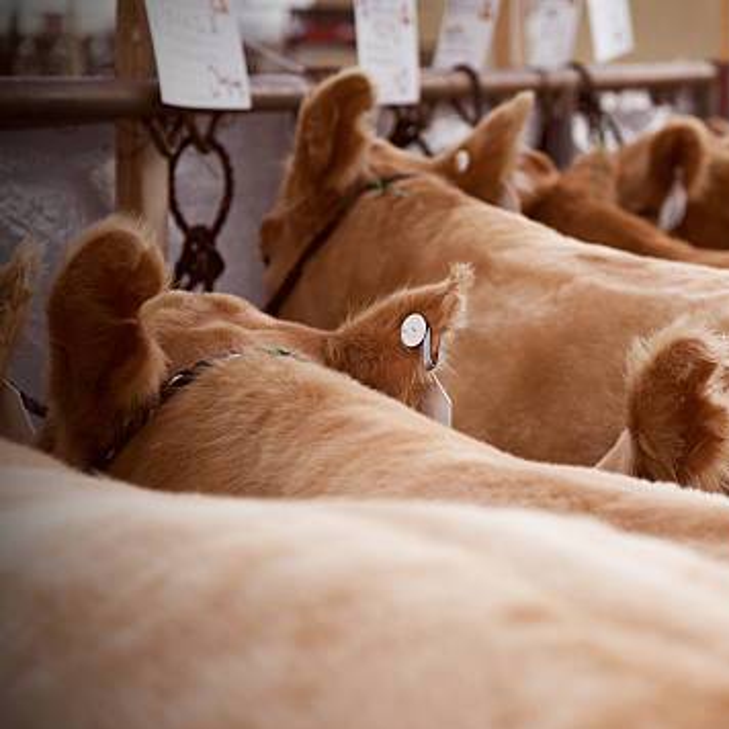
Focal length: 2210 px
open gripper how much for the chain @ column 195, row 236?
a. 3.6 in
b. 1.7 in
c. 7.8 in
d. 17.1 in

a

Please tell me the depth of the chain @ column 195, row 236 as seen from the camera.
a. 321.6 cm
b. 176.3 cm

a

